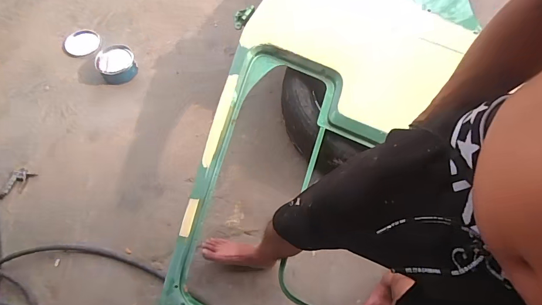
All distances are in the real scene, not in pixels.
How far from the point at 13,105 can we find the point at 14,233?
1.713 ft

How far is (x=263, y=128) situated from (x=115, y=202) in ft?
1.997

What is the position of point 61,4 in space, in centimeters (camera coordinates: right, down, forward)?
(-97.1, -68.8, 161.3)

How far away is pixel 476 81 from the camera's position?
17.59 inches

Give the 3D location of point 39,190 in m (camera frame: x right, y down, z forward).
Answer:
(-0.823, 0.137, 1.236)

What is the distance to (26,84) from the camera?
4.603ft

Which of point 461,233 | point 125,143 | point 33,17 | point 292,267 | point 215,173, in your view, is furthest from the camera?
point 33,17

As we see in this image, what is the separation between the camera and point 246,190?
1.271 metres

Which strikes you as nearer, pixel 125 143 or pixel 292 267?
pixel 292 267

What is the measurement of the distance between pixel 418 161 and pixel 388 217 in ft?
0.334

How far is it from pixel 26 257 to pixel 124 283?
33.2 centimetres

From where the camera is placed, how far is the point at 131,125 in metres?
1.380

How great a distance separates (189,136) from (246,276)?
22.07 inches

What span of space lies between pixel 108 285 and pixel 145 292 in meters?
0.117

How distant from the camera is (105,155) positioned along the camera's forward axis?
1.317 meters

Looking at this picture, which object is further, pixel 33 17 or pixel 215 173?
pixel 33 17

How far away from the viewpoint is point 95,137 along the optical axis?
1365 mm

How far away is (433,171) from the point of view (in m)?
0.424

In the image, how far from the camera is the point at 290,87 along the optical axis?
1.224 metres

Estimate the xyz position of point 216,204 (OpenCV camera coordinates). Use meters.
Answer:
(-0.193, 0.183, 1.223)

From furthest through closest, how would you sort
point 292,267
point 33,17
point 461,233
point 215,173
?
point 33,17 > point 292,267 > point 215,173 > point 461,233

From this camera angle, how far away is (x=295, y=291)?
113.9cm
